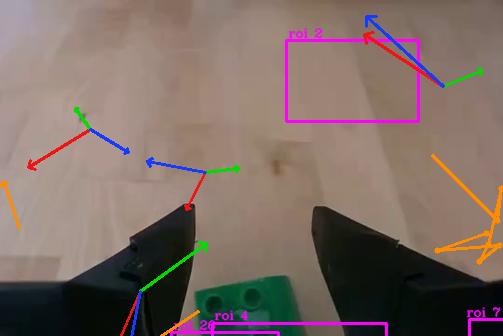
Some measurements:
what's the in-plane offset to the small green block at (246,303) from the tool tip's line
Left: 0.2 cm and down: 3.8 cm.
